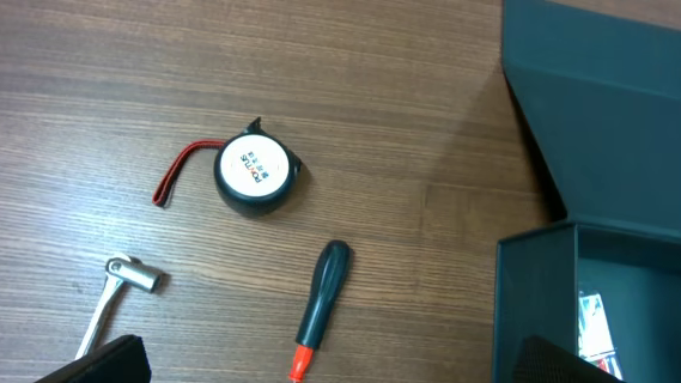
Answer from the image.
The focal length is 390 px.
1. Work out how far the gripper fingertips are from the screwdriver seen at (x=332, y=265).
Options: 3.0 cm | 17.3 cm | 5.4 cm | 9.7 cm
17.3 cm
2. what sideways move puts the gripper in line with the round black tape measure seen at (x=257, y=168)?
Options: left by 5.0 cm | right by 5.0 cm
left by 5.0 cm
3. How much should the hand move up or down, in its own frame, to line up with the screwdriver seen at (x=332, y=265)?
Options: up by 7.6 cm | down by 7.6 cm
down by 7.6 cm
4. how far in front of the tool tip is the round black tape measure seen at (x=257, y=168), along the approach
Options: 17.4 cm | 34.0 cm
17.4 cm
